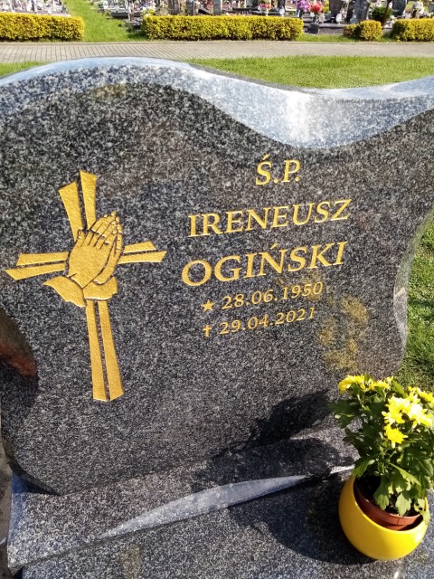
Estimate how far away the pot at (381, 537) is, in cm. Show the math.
Endpoints: (339, 496), (418, 546)
Real size ≈ 18.6 cm
Apparent size = √((418 − 339)² + (546 − 496)²) = 93 px
Focal length ≈ 430 px
Distance = focal length × real size / apparent size = 430 × 18.6 / 93 = 86.0 cm
